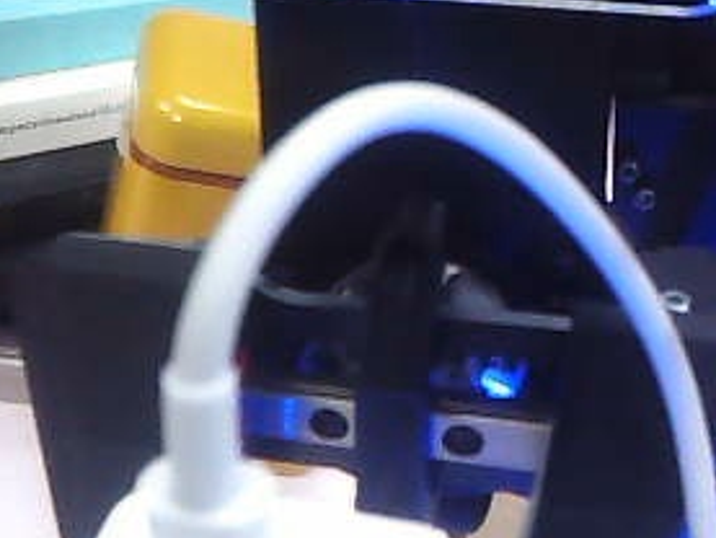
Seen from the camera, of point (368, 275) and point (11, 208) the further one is point (11, 208).
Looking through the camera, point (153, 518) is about 8.9 cm away.
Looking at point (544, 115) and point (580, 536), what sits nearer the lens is point (580, 536).
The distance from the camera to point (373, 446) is 16.9 cm.
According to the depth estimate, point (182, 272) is 15.9 cm from the camera.
